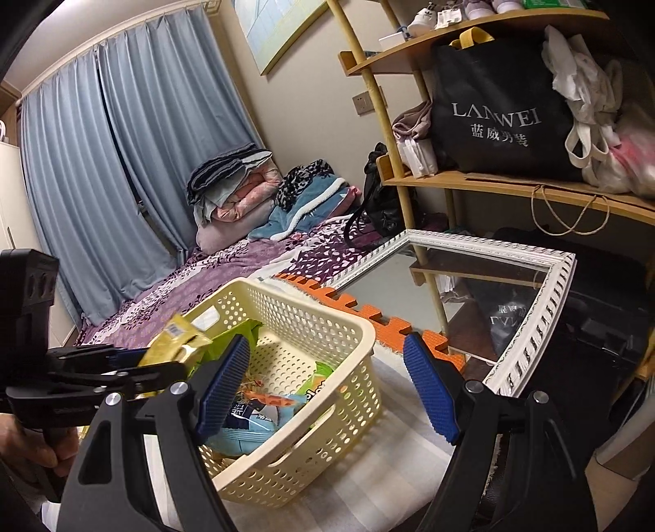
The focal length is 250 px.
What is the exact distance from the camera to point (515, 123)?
0.855 feet

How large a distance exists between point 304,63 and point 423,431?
1432 mm

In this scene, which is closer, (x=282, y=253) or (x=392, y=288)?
(x=392, y=288)

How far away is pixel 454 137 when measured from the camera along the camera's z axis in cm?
42.1

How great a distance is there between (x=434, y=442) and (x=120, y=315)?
5.554 feet

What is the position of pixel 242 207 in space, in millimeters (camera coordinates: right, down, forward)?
(-487, -361, 1365)

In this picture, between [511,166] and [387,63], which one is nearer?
[511,166]

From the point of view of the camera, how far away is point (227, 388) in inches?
3.37

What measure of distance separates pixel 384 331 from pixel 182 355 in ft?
0.81

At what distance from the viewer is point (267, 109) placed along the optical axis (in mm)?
1468

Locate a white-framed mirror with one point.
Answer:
(528,323)

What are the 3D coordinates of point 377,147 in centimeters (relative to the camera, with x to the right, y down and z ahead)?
(17.8, -42.9, 80.1)

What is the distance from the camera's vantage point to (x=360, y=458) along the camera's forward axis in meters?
0.18

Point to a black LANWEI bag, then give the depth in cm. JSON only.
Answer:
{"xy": [495, 119], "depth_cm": 29.8}

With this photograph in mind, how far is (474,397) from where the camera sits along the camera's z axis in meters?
0.07

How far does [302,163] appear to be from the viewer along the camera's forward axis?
1.48 meters

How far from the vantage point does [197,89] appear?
1323 mm

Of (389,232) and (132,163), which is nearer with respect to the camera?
(389,232)

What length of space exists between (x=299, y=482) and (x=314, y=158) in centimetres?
146.0
